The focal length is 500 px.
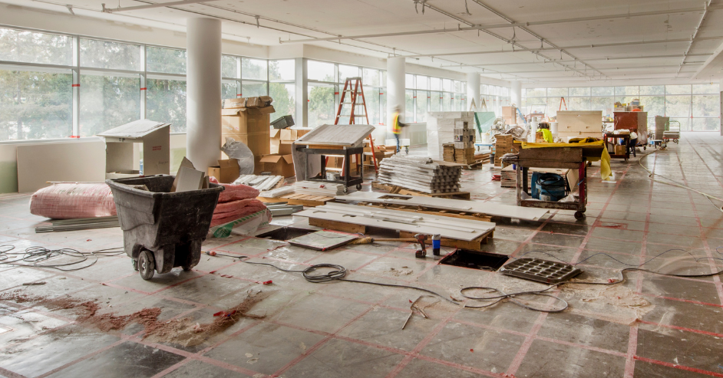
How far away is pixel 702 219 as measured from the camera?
698cm

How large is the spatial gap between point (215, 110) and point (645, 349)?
10094 mm

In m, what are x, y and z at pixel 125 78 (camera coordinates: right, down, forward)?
(-5.85, -2.76, 12.78)

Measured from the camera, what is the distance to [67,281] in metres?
4.80

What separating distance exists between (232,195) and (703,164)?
13920 millimetres

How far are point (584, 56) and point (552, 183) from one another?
1464cm

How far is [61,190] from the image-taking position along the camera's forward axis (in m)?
7.32

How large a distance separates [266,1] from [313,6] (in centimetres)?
103

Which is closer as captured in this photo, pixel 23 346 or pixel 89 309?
pixel 23 346

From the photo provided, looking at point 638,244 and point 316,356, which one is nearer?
point 316,356

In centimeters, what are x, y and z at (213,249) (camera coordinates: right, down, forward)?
(-167, 68, 586)

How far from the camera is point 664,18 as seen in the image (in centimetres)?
1155

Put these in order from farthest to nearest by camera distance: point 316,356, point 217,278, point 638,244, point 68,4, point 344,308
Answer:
point 68,4, point 638,244, point 217,278, point 344,308, point 316,356

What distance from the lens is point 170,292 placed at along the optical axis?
4.45 m

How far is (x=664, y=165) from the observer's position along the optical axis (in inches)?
568

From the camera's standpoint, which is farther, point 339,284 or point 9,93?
point 9,93

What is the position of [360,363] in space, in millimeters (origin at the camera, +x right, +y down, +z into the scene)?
(-2, 1053, 3098)

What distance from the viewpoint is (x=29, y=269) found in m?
5.20

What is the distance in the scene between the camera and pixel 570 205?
7219mm

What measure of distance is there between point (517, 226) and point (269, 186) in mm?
4868

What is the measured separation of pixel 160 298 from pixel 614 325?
354cm

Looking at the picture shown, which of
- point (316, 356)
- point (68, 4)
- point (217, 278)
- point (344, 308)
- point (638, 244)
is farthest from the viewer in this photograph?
point (68, 4)

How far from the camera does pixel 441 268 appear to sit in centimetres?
497
